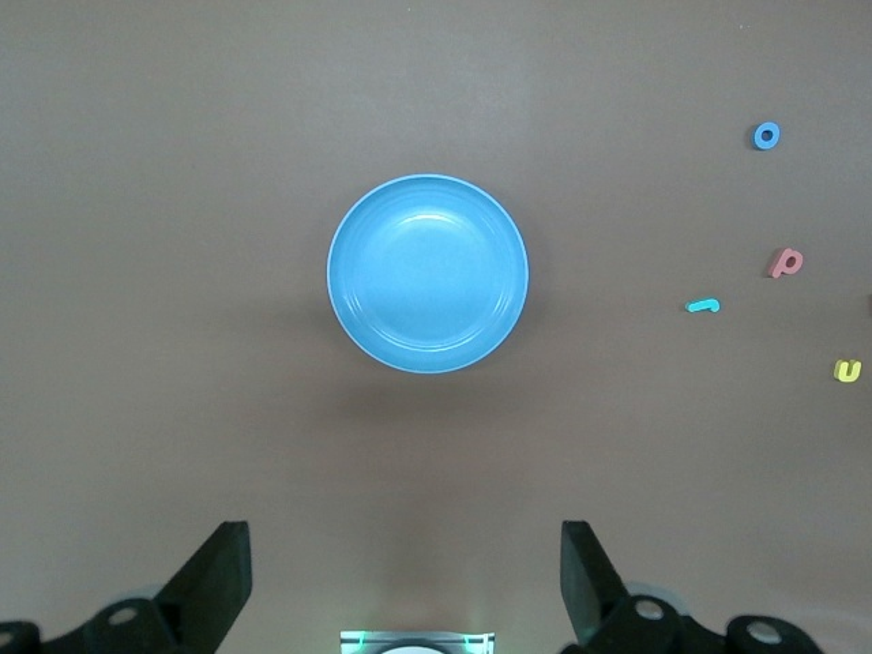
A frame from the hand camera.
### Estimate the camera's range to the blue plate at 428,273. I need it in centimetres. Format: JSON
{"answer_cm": 53.8}

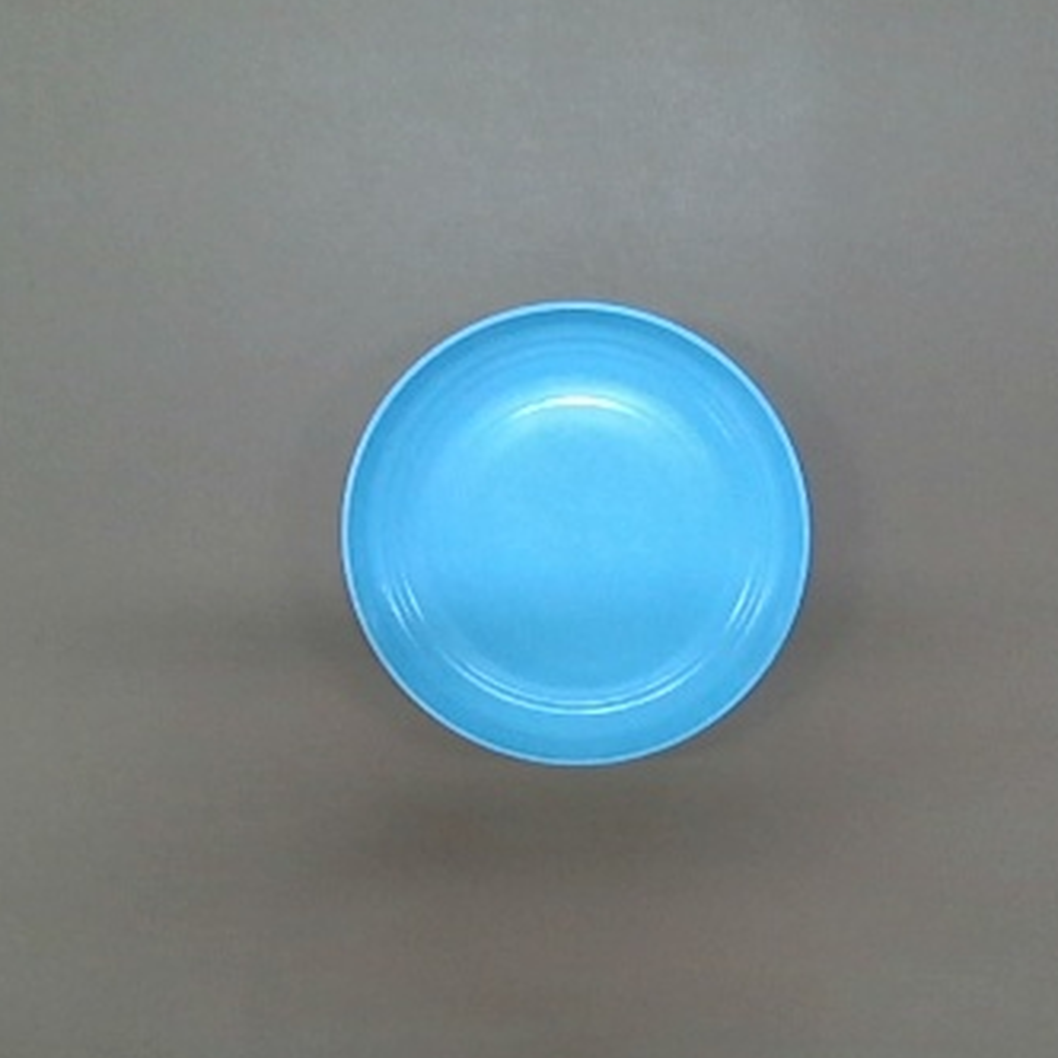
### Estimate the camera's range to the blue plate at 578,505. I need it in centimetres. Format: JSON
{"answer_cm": 53.9}

